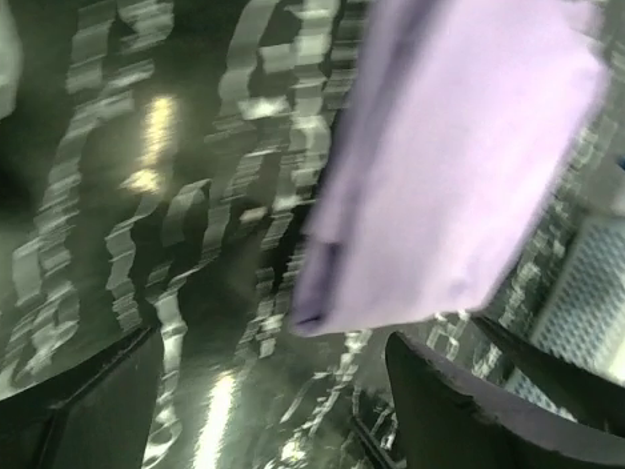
Question: how far sideways is the lavender cloth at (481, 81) from the tool tip
Answer in centimetres. Leave out the unit. Count left as positive.
Answer: -10.9

Question: How far ahead, along the approach direction, is the lavender cloth from the gripper fingers in centimetres? Leave out the unit.
Answer: 17.8

